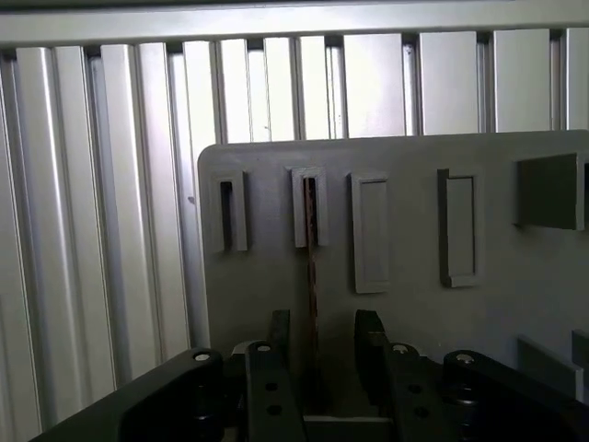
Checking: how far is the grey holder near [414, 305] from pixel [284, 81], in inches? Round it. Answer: 5
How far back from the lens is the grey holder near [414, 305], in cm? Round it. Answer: 19
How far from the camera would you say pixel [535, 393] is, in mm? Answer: 86
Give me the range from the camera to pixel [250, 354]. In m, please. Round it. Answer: 0.11
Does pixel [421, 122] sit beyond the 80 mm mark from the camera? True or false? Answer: True
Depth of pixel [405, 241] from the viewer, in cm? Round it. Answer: 18
